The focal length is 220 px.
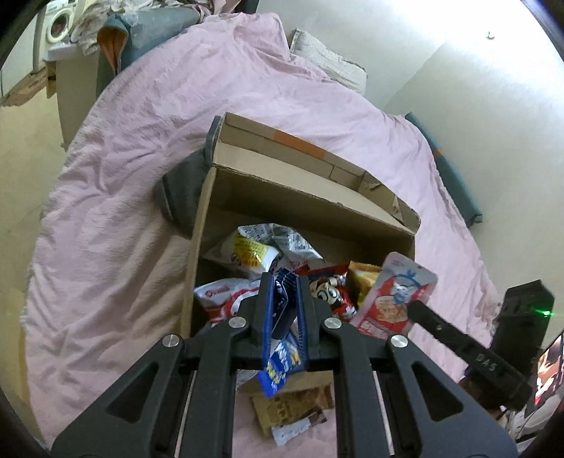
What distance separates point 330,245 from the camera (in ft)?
1.049

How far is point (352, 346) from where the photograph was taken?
62mm

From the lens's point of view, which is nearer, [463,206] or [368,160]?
[368,160]

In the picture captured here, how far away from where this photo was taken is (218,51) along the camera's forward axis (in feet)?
1.395

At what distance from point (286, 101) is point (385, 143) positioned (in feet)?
1.602

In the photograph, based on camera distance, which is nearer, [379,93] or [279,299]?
[279,299]

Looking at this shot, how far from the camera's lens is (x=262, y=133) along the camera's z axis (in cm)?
31.7

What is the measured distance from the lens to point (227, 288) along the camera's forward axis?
7.18 inches

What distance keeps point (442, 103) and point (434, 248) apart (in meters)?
1.188

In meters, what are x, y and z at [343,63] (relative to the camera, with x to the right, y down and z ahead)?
(0.417, -1.120, 1.144)

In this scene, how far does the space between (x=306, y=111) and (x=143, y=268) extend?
62.6 centimetres

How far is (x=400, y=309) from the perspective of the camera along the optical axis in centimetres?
16.9

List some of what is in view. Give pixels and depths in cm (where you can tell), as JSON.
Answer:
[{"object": "wall", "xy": [486, 88]}, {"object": "pink duvet", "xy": [148, 148], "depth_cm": 27.9}]

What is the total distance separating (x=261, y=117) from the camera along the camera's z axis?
1.528 ft

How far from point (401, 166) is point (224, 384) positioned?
923mm

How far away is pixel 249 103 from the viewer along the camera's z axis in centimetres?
45.6

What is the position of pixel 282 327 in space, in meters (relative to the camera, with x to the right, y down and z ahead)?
(-0.001, 0.056, 0.110)

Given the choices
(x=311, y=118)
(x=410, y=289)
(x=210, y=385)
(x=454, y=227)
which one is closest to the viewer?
(x=210, y=385)
